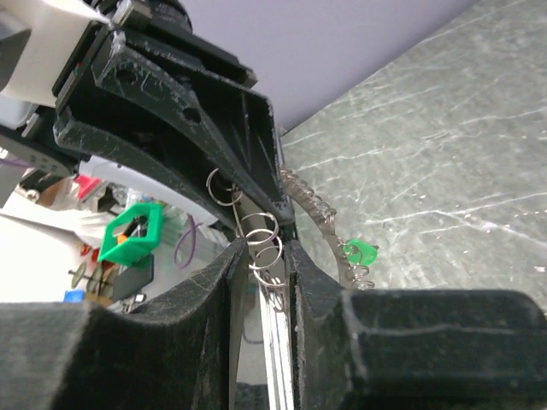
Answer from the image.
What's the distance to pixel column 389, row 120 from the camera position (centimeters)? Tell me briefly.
58.7 cm from the camera.

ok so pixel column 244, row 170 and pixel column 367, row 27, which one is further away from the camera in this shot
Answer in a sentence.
Pixel column 367, row 27 is deeper.

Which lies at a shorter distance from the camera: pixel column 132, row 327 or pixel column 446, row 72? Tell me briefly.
Going with pixel column 132, row 327.

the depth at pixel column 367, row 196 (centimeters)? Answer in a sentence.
I'd say 54.2 cm.

